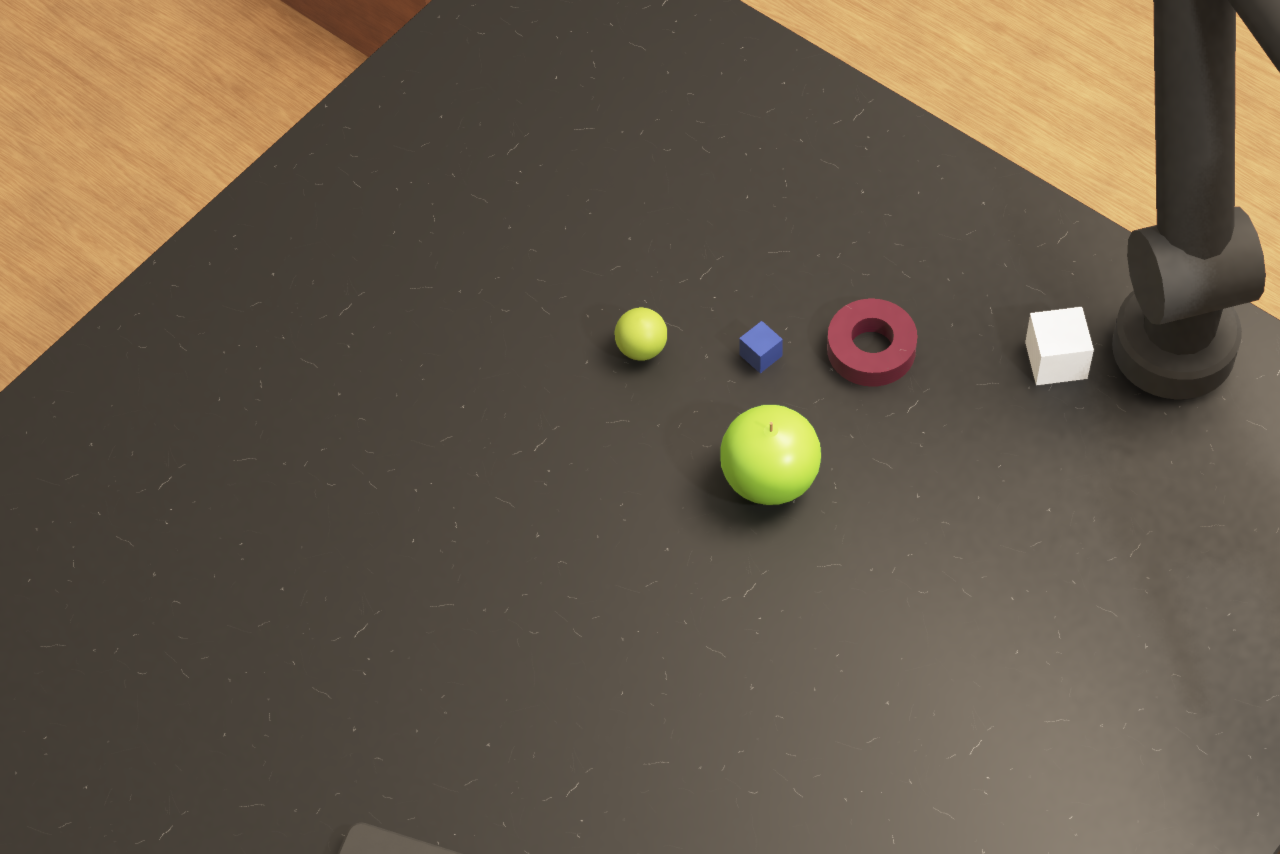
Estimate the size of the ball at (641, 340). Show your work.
Physical span ≈ 3.9 cm
Endpoints: (641, 308), (641, 360)
Span in pixels = 360 − 308 = 52 px
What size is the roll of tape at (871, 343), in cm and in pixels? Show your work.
Physical span ≈ 6.7 cm
Endpoints: (827, 343), (916, 343)
Span in pixels = 916 − 827 = 89 px
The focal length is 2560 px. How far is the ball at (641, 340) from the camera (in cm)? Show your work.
Depth = focal length × physical span / span in pixels = 2560 × 3.9 / 52 = 192.0 cm
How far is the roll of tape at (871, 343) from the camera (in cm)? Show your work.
Depth = focal length × physical span / span in pixels = 2560 × 6.7 / 89 = 192.7 cm
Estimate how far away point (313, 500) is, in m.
1.887
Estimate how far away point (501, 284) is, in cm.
198.4
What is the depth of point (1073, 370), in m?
1.909
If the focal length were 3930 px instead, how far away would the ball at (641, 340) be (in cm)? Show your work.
Depth = focal length × physical span / span in pixels = 3930 × 3.9 / 52 = 294.8 cm
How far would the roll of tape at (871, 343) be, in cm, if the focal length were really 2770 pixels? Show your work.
Depth = focal length × physical span / span in pixels = 2770 × 6.7 / 89 = 208.5 cm
